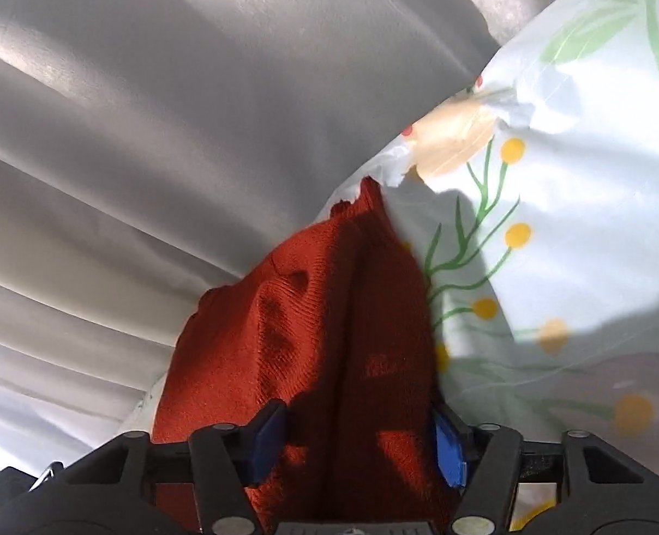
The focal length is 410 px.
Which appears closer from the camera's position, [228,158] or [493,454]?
[493,454]

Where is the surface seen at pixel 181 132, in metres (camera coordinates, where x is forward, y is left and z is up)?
(0.299, 0.117, 0.110)

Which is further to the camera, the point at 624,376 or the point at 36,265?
the point at 36,265

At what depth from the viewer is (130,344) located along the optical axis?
502mm

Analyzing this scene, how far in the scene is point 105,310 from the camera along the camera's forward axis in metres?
0.402

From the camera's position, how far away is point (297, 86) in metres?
0.281

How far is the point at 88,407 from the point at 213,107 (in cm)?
62.1

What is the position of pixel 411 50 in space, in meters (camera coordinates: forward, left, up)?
(0.259, -0.055, 0.157)

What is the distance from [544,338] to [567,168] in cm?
6.9

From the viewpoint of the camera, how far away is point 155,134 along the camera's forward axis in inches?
11.64

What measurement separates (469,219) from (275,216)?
229 millimetres

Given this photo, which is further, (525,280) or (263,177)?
(263,177)

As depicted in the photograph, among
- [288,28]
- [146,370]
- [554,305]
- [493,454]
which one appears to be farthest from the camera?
[146,370]

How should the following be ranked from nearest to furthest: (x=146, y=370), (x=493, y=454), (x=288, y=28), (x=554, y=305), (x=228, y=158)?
(x=493, y=454), (x=554, y=305), (x=288, y=28), (x=228, y=158), (x=146, y=370)

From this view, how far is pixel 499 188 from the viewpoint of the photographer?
0.166 m

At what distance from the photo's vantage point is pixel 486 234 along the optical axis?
16.5cm

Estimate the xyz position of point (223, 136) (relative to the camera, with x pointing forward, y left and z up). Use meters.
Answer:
(0.307, 0.084, 0.106)

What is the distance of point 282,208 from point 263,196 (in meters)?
0.022

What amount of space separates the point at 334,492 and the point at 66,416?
2.542ft

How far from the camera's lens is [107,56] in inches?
9.33

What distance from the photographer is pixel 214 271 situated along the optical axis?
422mm

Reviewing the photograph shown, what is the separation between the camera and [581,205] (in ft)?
0.423

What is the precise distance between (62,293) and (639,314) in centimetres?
47.1
